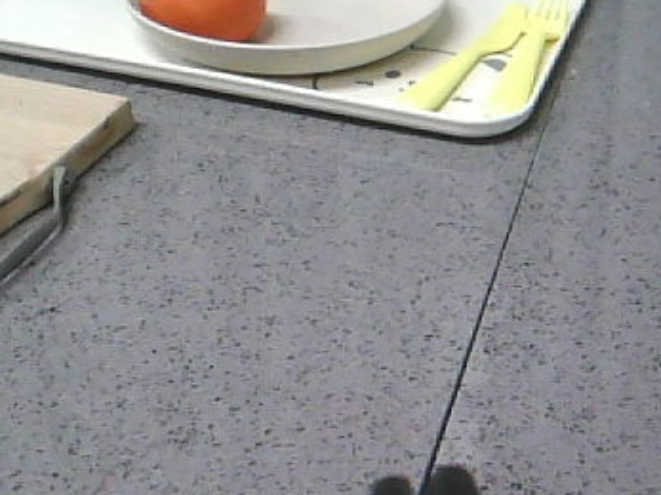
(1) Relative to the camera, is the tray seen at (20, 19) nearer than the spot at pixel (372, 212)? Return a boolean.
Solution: false
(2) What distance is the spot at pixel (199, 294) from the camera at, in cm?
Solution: Roughly 39.2 cm.
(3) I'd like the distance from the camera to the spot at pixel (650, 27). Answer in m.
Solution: Maybe 0.602 m.
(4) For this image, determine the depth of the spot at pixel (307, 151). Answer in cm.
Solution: 48.5 cm, roughly.
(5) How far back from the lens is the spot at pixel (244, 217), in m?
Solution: It's 0.436 m away.
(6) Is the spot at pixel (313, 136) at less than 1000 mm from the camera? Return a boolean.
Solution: true
